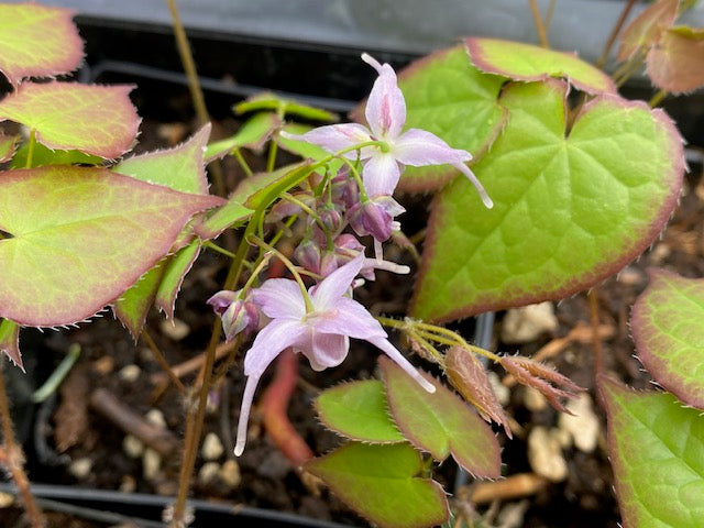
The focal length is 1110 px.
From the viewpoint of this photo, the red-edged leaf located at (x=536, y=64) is 24.9 cm away.
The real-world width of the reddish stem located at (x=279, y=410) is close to 0.6 cm.
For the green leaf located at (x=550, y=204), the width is 4.4 cm.
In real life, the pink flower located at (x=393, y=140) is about 3.4 cm long.
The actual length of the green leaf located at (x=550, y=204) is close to 6.7 cm.
